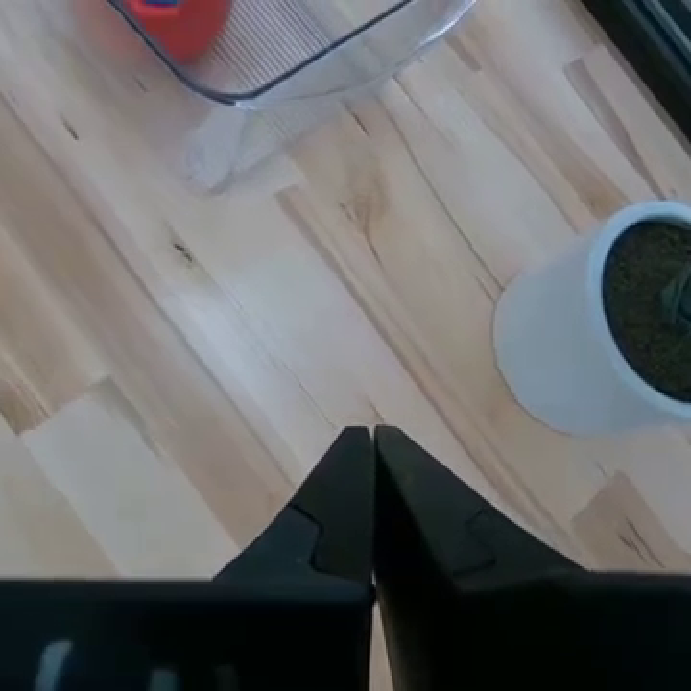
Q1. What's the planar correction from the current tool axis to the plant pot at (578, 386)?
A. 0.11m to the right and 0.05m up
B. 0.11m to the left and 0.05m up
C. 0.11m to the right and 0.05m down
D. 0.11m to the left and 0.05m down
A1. C

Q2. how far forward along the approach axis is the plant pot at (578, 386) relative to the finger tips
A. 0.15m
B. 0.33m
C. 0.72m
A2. A

